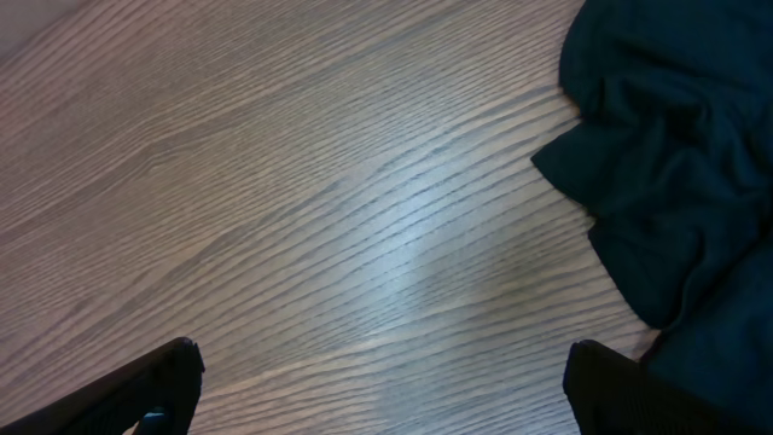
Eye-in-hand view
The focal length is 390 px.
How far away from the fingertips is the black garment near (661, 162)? 240 millimeters
